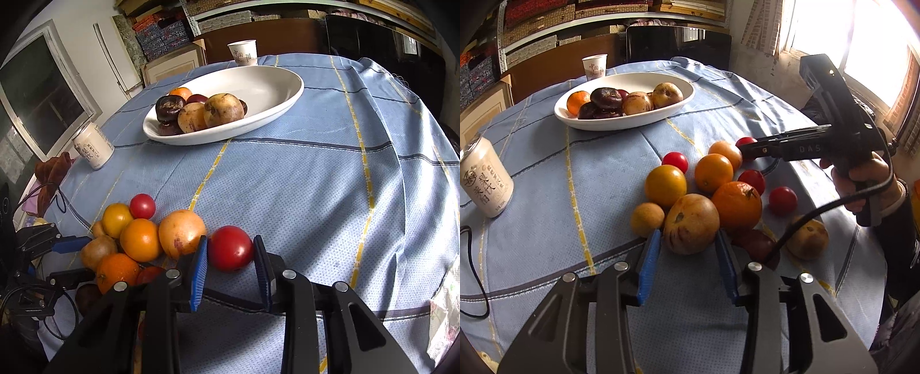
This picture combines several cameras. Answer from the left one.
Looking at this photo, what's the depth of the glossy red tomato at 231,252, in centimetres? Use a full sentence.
The depth of the glossy red tomato at 231,252 is 11 cm.

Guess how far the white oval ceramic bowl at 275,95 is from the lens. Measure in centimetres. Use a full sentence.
In this image, the depth of the white oval ceramic bowl at 275,95 is roughly 24 cm.

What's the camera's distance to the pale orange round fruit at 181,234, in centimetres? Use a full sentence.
The pale orange round fruit at 181,234 appears at a camera distance of 12 cm.

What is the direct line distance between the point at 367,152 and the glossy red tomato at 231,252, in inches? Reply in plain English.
Straight-line distance, the point at 367,152 to the glossy red tomato at 231,252: 7 in.

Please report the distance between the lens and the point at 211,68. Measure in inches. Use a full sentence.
The z-distance from the camera to the point at 211,68 is 18 in.

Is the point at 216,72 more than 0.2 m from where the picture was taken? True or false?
True.

